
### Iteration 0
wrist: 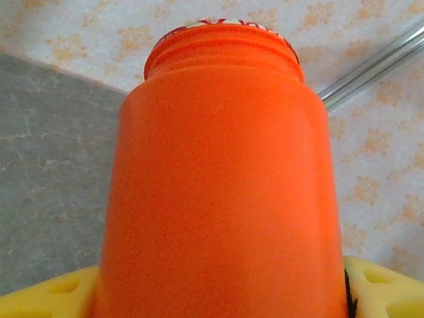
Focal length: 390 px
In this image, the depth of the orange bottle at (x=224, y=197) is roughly 6.7 cm.

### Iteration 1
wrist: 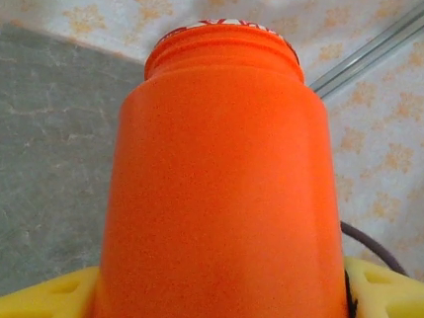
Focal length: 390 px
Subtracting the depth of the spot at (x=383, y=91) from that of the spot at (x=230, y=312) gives -66.0 cm.
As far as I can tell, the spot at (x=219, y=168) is 6.9 cm from the camera.
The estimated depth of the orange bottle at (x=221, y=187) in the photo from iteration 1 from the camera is 6.8 cm.

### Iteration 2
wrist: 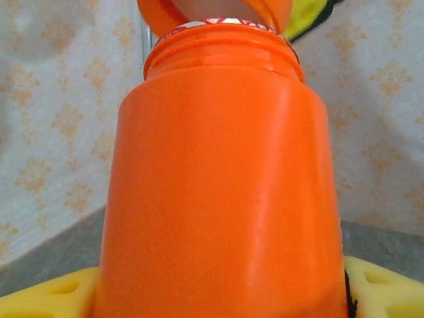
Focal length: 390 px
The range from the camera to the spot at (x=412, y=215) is 62.2 cm.
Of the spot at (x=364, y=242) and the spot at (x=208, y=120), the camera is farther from the spot at (x=364, y=242).
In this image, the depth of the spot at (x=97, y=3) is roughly 59.2 cm.

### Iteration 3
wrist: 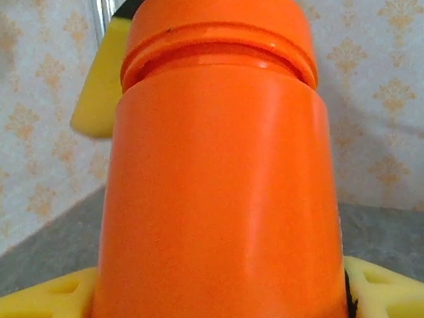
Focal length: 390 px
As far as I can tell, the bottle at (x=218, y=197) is 6.6 cm from the camera.
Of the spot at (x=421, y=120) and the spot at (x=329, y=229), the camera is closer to the spot at (x=329, y=229).
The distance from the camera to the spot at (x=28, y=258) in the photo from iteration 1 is 36.1 cm.
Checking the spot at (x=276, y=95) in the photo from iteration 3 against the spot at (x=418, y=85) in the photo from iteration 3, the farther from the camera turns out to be the spot at (x=418, y=85) in the photo from iteration 3.
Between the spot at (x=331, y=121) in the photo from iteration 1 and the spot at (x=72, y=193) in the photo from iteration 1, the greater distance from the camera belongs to the spot at (x=331, y=121) in the photo from iteration 1.
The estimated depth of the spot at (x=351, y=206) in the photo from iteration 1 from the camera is 75.0 cm.
